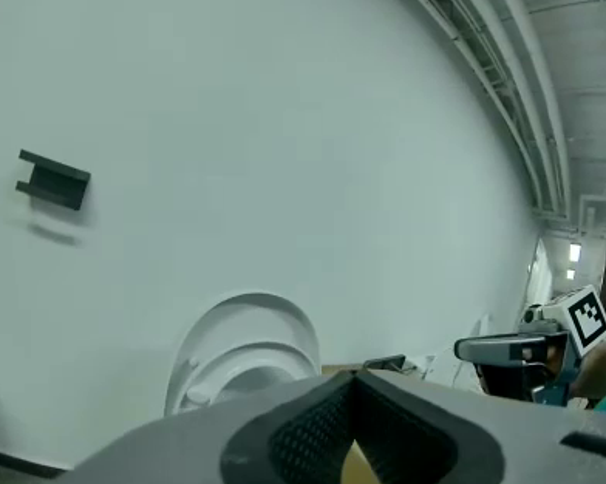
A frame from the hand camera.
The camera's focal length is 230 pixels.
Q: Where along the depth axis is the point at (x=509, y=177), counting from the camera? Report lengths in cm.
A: 167.3 cm
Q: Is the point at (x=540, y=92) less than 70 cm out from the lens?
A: no
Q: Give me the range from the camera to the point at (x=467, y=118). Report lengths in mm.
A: 1225 mm
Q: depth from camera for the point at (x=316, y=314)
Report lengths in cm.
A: 85.3 cm
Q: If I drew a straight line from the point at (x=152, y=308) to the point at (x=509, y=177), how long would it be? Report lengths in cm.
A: 272.7 cm
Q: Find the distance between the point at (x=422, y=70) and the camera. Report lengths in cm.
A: 98.3 cm
